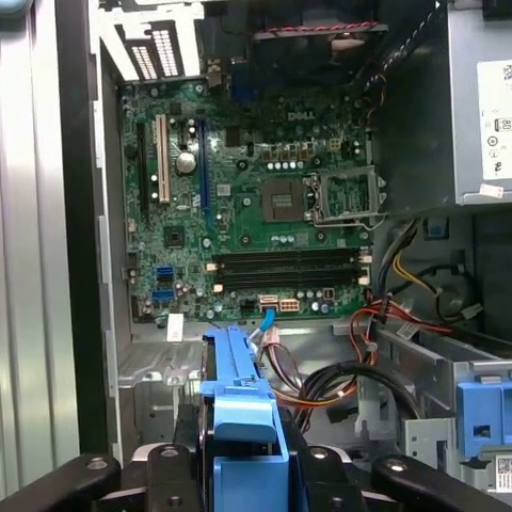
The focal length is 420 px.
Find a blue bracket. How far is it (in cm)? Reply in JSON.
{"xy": [505, 413], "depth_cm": 27.2}
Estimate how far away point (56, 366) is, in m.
0.45
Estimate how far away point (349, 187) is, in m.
0.42
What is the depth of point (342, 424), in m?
0.44
